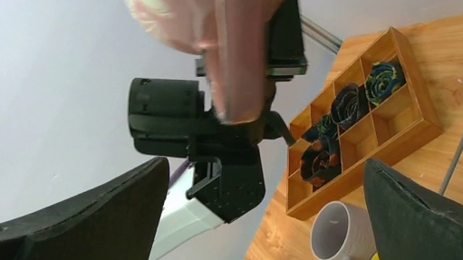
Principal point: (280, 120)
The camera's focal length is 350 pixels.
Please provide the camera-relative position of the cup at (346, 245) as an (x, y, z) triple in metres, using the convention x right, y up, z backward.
(0.092, -0.173, -0.485)
